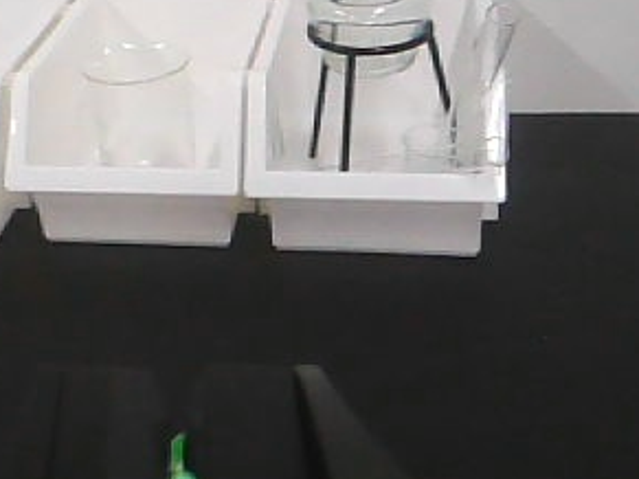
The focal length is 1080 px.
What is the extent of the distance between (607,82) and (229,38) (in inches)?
11.32

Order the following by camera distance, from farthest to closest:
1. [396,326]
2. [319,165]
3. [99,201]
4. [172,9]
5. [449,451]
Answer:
1. [172,9]
2. [319,165]
3. [99,201]
4. [396,326]
5. [449,451]

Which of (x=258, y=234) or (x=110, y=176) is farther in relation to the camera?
(x=258, y=234)

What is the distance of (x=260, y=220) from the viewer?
734 mm

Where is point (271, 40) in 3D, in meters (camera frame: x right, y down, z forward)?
(-0.031, -0.133, 0.719)

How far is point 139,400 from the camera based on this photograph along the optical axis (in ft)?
0.363

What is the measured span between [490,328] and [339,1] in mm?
216

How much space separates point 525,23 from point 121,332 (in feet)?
1.311

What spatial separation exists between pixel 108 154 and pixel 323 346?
221 mm

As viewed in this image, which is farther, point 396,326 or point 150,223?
point 150,223

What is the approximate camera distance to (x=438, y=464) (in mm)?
545

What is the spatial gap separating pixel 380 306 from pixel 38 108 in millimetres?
254

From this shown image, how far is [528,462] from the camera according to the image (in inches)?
21.53

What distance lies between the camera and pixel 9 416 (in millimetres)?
574

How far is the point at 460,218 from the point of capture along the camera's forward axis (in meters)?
0.673

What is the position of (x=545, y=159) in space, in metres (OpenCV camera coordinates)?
(0.159, -0.058, 0.801)

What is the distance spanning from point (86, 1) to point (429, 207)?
32.5 cm

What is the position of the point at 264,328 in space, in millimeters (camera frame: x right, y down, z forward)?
(-32, 51, 634)

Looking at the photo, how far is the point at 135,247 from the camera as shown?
710mm

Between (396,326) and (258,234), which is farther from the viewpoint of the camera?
(258,234)

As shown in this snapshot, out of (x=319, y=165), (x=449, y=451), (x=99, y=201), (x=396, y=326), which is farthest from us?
(x=319, y=165)

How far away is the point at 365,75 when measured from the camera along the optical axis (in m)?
0.672

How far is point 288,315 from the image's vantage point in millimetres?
646
